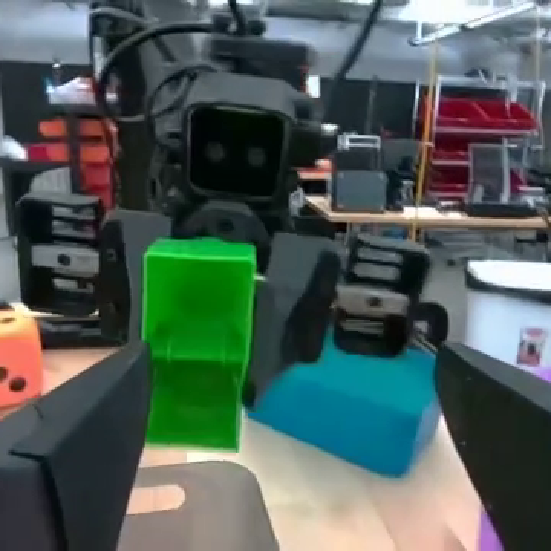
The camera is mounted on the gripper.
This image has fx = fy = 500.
> Along the gripper frame's vertical axis, how far is the teal bin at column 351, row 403 from where the gripper points?
Options: up: 19 centimeters | down: 19 centimeters
down: 19 centimeters
> which way to nudge the arm for the teal bin, left or right
Options: left | right
right
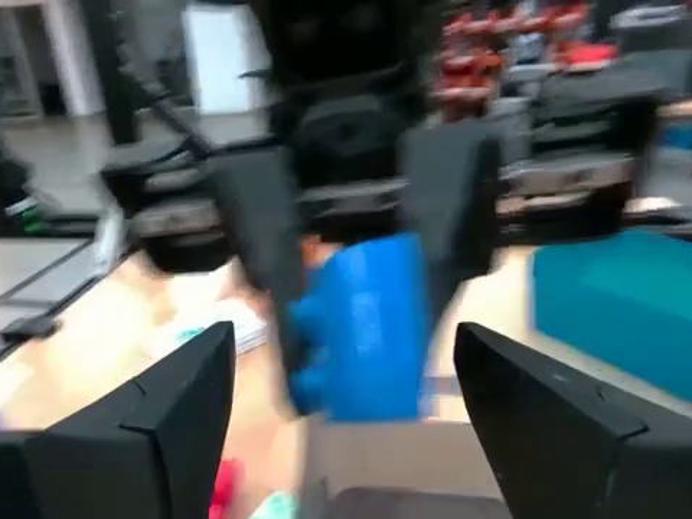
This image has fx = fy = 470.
> which way to nudge the arm for the teal bin at column 649, row 317, left or right
Options: right | left
right
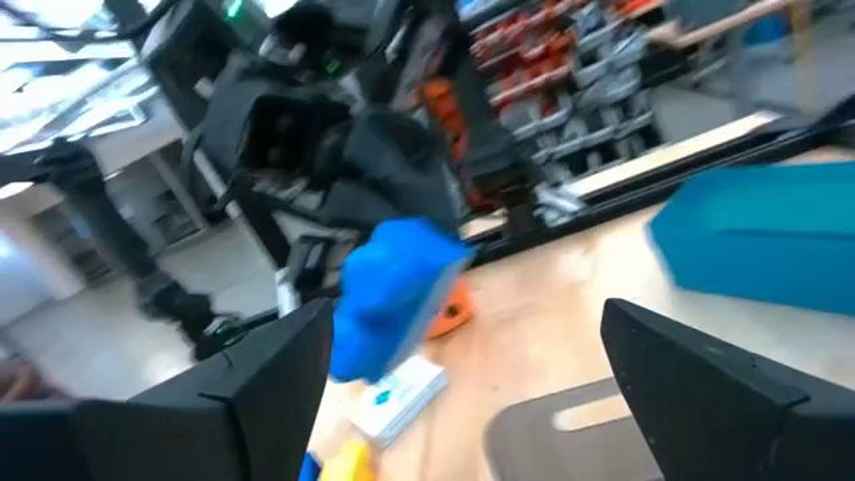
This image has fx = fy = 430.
> which way to nudge the arm for the teal bin at column 738, row 255, left or right
Options: left | right
right
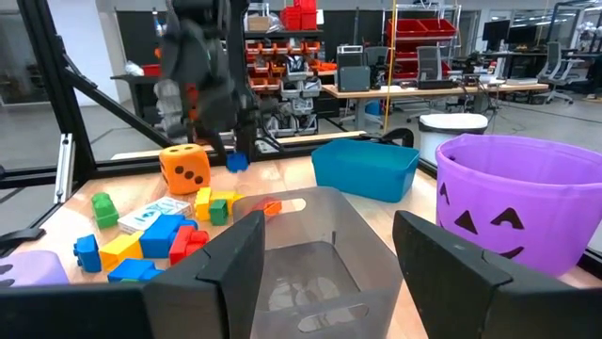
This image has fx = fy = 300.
> which way to nudge the arm for the teal bin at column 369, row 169, left or right
Options: left | right
right
